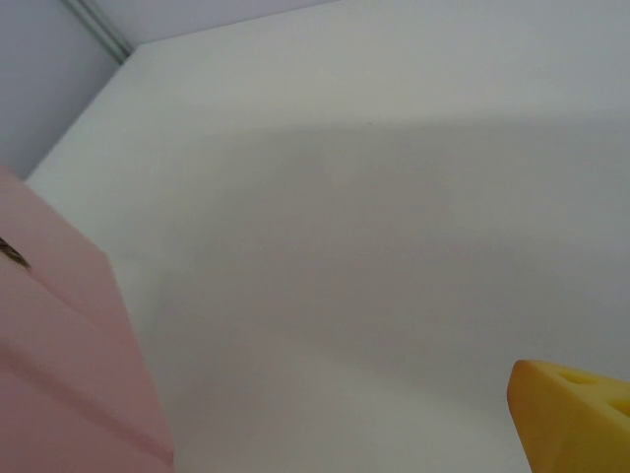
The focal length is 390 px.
Checking: how far is pixel 35,97 from my camera right now?
24.2 inches
What depth does the camera see pixel 415,376 at?
8.4 inches
Tell which is farther away: pixel 412,414 or pixel 174,317.
Pixel 174,317
Work out how far pixel 428,378 is from the camera's viewpoint.
8.2 inches
Tell me the distance from the camera to pixel 406,453.
7.7 inches
Using depth, how far is pixel 415,376 from pixel 428,378?
0.3 inches
Pixel 174,317 is how far from pixel 412,414?
7.9 inches
